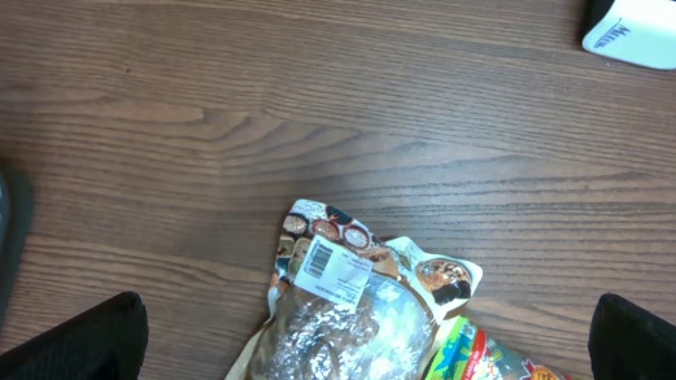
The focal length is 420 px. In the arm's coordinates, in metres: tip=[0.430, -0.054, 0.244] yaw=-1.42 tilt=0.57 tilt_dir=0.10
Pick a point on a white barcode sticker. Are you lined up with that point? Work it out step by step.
White barcode sticker: pixel (332, 275)
Spot straight below the gripper: (352, 246)
Gap right in the picture ≈ -0.014 m
Gap up in the picture ≈ -0.021 m
Picture right, in the arm's axes = (cos(yaw), sin(yaw)) = (cos(-1.42), sin(-1.42)) = (0.150, -0.989)
Picture up, in the arm's axes = (-sin(yaw), cos(yaw)) = (0.989, 0.150)
Move = gap right × picture right + gap up × picture up = -0.014 × (0.150, -0.989) + (-0.021) × (0.989, 0.150) = (-0.023, 0.011) m
Goal = tip + move = (0.430, -0.054) + (-0.023, 0.011) = (0.407, -0.043) m
Length of the move = √((-0.023)² + 0.011²) = 0.025 m
Lined up (within 0.02 m)? 0.025 ≥ 0.02, so no
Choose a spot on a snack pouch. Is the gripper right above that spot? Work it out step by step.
Snack pouch: pixel (370, 296)
Spot straight below the gripper: (352, 246)
Gap right in the picture ≈ 0.013 m
Gap up in the picture ≈ -0.035 m
Picture right, in the arm's axes = (cos(yaw), sin(yaw)) = (cos(-1.42), sin(-1.42)) = (0.150, -0.989)
Picture up, in the arm's axes = (-sin(yaw), cos(yaw)) = (0.989, 0.150)
Move = gap right × picture right + gap up × picture up = 0.013 × (0.150, -0.989) + (-0.035) × (0.989, 0.150) = (-0.033, -0.018) m
Goal = tip + move = (0.430, -0.054) + (-0.033, -0.018) = (0.397, -0.072) m
Length of the move = √((-0.033)² + (-0.018)²) = 0.038 m
Lined up (within 0.02 m)? 0.038 ≥ 0.02, so no
